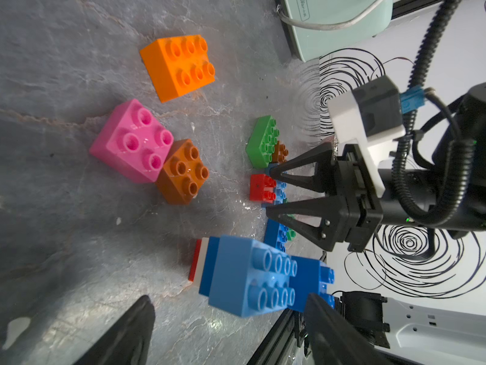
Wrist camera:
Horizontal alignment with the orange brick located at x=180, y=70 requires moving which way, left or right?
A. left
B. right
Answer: A.
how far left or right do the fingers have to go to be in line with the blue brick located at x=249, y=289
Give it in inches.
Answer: right by 0.4in
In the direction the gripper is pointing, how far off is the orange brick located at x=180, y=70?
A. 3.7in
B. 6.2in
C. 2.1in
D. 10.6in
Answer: A.
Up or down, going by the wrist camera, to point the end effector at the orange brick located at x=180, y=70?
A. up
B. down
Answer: A.
